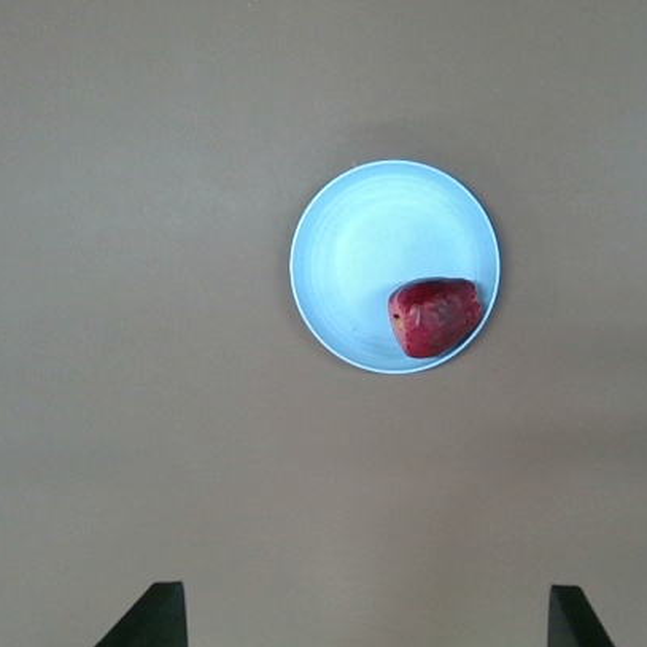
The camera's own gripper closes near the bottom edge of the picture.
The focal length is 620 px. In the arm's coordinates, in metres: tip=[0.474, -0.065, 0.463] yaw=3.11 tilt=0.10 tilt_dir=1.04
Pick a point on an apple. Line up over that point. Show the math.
Apple: at (436, 315)
Where the gripper would land: (416, 372)
Offset right in the picture ≈ 0.020 m
Offset up in the picture ≈ 0.057 m
Picture right, in the arm's axes = (cos(yaw), sin(yaw)) = (cos(3.11), sin(3.11)) = (-1.000, 0.032)
Picture up, in the arm's axes = (-sin(yaw), cos(yaw)) = (-0.032, -1.000)
Move = offset right · picture right + offset up · picture up = 0.020 · (-1.000, 0.032) + 0.057 · (-0.032, -1.000) = (-0.022, -0.056) m
New position = tip + move = (0.474, -0.065) + (-0.022, -0.056) = (0.452, -0.121) m
Length of the move = √((-0.022)² + (-0.056)²) = 0.060 m
Lined up before moving (within 0.02 m)? 0.060 ≥ 0.02, so no
